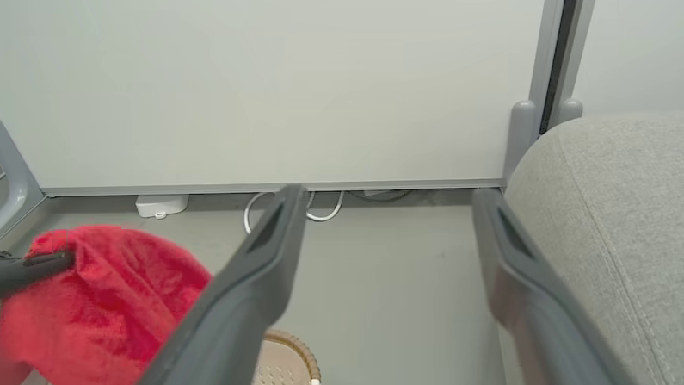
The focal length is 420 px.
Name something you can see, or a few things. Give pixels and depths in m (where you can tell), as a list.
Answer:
- white cable (329,217)
- pale partition panel (234,27): 0.650 m

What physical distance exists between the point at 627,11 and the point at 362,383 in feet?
2.155

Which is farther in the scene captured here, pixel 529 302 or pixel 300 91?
pixel 300 91

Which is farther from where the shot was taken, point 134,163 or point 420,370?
point 134,163

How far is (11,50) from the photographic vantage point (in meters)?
0.714

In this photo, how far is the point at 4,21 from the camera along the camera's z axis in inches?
27.00

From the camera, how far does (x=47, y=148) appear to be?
82.8cm

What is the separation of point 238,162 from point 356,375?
1.421 feet

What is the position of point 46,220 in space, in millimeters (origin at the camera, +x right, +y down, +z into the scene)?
(-609, 58, 928)

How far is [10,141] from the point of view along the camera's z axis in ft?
2.711

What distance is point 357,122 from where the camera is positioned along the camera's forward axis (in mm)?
725

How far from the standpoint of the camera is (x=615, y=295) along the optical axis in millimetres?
244

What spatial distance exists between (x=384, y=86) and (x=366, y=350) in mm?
409

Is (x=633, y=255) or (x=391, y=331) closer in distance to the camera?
(x=633, y=255)

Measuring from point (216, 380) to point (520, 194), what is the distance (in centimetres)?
40.3

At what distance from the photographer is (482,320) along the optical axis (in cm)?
61.8

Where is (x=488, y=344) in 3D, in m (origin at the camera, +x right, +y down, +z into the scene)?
(0.209, 0.219, 0.585)

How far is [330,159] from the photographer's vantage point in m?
0.778
